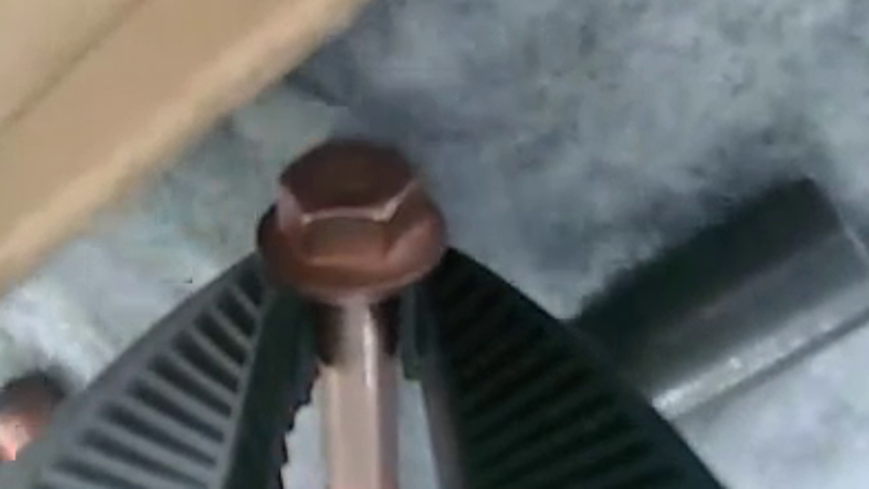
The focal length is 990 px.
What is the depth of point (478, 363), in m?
0.10
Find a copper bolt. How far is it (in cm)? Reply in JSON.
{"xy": [359, 386], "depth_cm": 11.5}
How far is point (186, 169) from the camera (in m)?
0.12
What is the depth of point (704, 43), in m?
0.11
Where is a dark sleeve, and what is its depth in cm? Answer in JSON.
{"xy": [750, 288], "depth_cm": 11.4}
